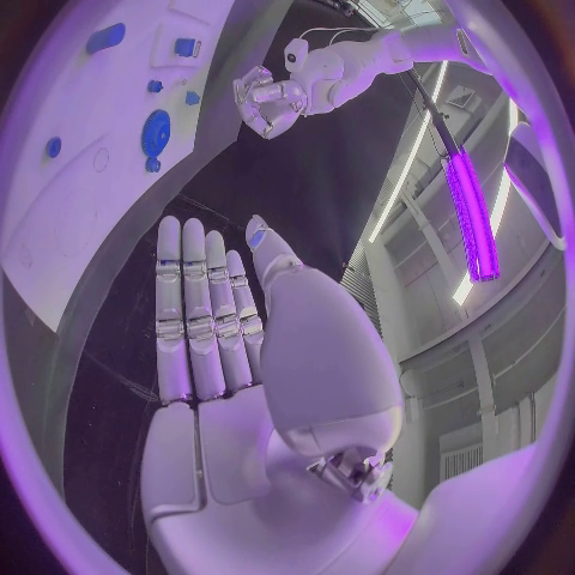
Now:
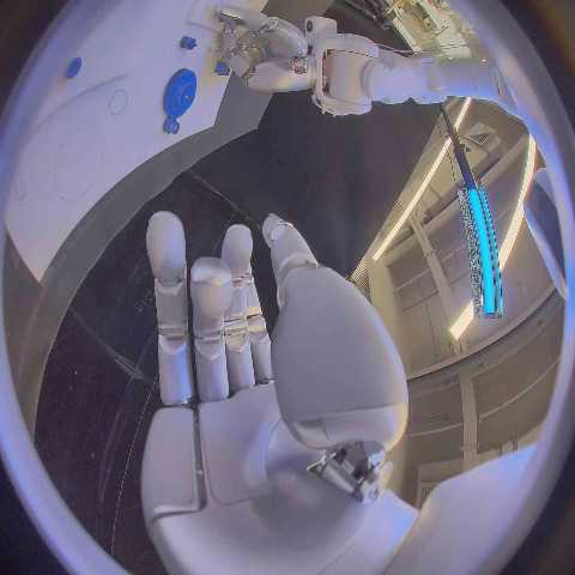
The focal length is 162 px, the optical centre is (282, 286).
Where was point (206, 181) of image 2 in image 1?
[195, 200]
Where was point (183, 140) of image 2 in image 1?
[167, 173]
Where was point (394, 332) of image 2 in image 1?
[399, 309]
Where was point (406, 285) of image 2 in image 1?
[406, 261]
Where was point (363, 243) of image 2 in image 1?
[356, 228]
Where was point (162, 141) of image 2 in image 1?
[147, 180]
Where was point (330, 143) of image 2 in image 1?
[309, 137]
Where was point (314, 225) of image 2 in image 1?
[305, 221]
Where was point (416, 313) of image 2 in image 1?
[418, 286]
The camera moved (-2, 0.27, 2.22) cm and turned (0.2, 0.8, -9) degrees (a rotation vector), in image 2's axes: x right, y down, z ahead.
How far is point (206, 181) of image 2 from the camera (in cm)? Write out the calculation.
Match in image 1: (195, 200)
Lens distortion: too large to triangulate
Depth by eye ≈ 78.6 cm
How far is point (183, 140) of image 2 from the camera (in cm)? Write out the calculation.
Match in image 1: (167, 173)
Lens distortion: too large to triangulate
Depth by eye ≈ 22.6 cm
